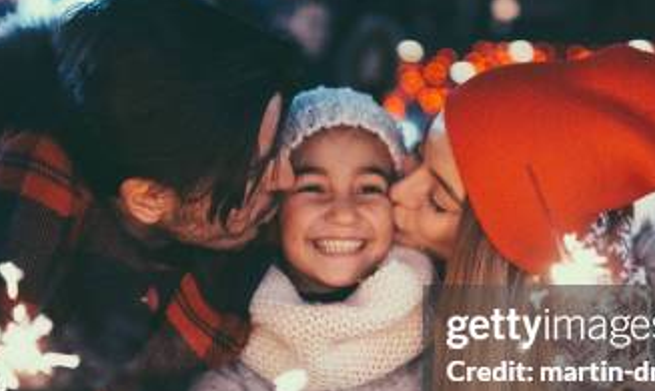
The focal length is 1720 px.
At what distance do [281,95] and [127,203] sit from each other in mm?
330

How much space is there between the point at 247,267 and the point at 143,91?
1.56 ft

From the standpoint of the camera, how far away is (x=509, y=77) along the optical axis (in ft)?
10.5

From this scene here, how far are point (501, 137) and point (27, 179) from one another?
85 cm

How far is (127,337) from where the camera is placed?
286 cm

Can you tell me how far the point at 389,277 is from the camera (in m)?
3.07

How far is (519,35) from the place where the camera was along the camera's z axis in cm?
1238

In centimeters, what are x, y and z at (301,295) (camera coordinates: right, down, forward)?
(-5, 18, 314)

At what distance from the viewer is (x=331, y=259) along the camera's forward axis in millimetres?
3120

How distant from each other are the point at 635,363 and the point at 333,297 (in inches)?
22.6

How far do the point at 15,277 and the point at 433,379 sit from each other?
776 mm

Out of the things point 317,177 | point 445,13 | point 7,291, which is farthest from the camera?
point 445,13

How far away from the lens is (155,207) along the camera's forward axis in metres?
2.91

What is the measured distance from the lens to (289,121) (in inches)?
129

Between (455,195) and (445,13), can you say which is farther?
(445,13)

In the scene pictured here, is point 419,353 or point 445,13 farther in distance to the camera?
point 445,13

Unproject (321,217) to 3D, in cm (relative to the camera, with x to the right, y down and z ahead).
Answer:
(-1, 4, 313)

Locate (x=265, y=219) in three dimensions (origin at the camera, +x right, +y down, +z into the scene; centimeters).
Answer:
(-11, 4, 313)

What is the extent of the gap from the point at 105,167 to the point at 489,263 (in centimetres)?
70

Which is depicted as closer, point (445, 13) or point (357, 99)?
point (357, 99)

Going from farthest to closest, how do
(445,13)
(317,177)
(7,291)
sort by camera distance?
(445,13) > (317,177) > (7,291)

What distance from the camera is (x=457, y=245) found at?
313 centimetres

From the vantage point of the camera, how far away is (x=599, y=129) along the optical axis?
3.05 meters
